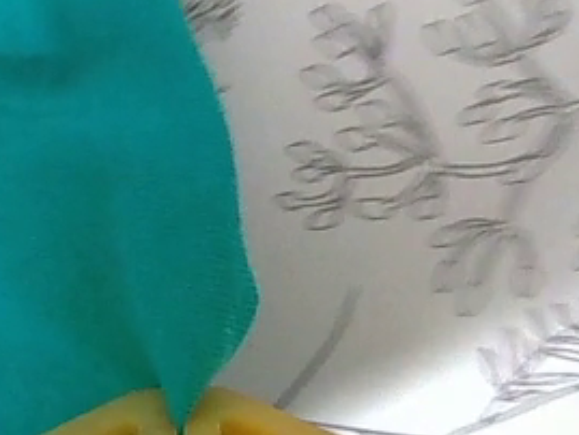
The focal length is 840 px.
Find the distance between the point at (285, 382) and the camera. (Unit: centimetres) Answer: Close to 13.6 centimetres.
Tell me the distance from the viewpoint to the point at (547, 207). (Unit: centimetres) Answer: I'd say 14.0 centimetres.
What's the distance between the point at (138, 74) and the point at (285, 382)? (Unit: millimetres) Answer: Around 53 millimetres, point to point.
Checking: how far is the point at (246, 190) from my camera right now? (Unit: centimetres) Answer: Roughly 13.0 centimetres.
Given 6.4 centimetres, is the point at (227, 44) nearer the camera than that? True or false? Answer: false
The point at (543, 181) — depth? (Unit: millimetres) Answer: Approximately 139 millimetres.
